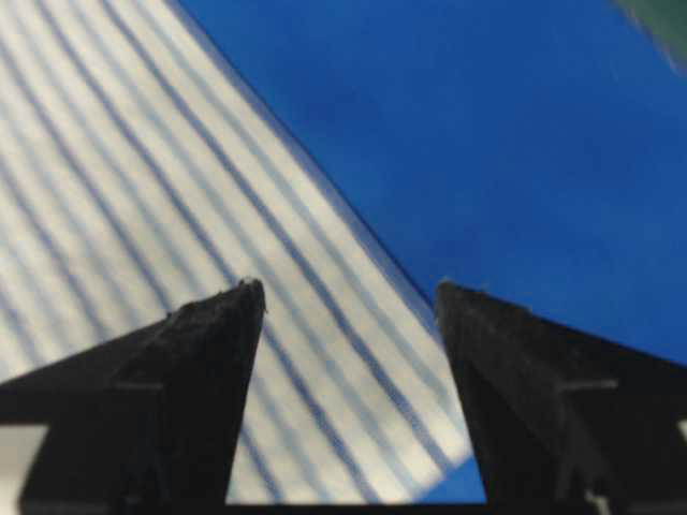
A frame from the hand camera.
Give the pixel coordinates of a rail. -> This photo doesn't show any rail.
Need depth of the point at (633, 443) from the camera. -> 76 millimeters
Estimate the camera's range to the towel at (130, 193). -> 306 millimeters
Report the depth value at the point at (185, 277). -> 290 millimeters
